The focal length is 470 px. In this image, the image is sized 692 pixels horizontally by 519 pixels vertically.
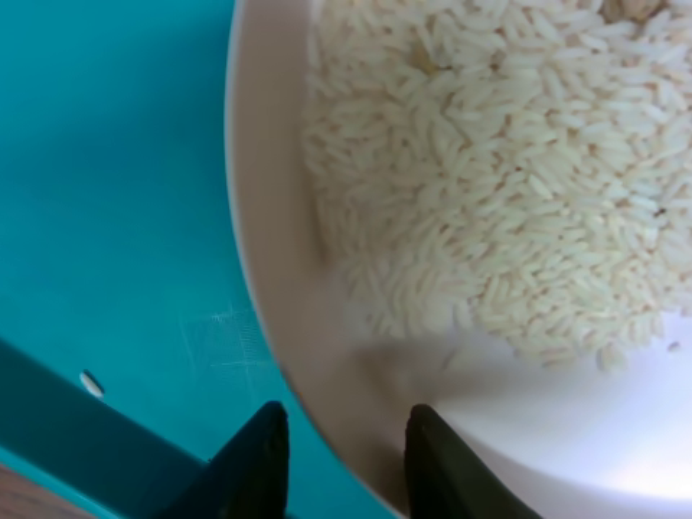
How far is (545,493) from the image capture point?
0.108 m

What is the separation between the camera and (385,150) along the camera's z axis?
0.087m

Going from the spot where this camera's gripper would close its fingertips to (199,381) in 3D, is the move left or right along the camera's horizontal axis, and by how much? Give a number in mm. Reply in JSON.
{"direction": "left", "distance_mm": 33}

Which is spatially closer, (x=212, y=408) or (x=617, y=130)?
(x=617, y=130)

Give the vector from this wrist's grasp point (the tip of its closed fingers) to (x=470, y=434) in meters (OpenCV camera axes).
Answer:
(0.029, 0.005, 0.011)

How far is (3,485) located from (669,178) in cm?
17.5

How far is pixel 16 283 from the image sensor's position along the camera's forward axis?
0.105 m

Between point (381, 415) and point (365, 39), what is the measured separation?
0.074 m

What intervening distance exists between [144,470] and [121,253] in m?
0.050

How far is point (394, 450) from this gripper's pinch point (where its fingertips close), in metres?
0.013

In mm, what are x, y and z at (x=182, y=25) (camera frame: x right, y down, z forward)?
(-31, -44, 87)

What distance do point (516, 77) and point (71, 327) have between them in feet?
0.350

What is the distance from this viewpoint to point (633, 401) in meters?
0.103

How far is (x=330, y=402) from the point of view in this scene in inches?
3.71

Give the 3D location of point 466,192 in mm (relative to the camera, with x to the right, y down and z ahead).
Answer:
(22, -13, 87)

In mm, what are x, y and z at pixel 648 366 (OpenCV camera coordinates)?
(65, 23, 100)

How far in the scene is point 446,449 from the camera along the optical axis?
7.3 centimetres

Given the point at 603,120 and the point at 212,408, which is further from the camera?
the point at 212,408

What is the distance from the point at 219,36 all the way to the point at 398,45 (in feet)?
0.111

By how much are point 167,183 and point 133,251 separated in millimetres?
17

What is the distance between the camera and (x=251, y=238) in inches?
3.35

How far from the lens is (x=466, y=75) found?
8.2 cm

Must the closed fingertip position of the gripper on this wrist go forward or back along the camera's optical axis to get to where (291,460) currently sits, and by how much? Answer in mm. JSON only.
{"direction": "forward", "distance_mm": 19}

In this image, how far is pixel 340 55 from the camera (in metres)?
0.083
